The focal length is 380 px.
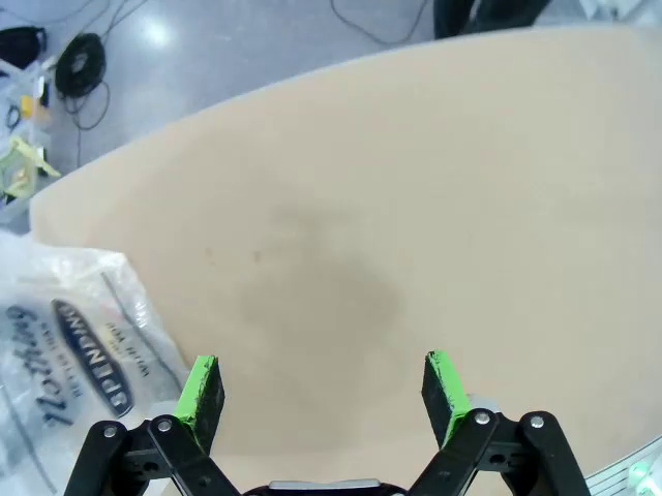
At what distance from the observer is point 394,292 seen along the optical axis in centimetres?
38.5

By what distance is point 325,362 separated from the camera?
395 millimetres

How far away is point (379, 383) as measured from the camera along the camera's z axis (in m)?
0.387

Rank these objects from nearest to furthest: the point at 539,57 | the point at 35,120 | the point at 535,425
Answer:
the point at 535,425, the point at 539,57, the point at 35,120

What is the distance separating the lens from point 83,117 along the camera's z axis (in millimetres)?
1457

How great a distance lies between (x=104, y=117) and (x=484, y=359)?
1.780m

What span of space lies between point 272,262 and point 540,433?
1.132 ft

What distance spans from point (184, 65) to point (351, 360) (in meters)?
1.494

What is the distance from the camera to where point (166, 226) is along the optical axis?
422 millimetres

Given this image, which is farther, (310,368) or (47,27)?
(47,27)

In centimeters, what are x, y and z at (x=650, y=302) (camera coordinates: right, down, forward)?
(39.5, 6.1, 34.1)

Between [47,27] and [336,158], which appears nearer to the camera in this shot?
[336,158]

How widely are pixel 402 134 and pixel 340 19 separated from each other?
121.8 centimetres

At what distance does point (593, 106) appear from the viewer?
0.349 metres

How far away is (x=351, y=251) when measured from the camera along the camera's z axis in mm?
392

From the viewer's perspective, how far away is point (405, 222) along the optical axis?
15.09 inches

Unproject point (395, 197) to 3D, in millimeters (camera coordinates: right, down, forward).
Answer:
(68, -58, 385)
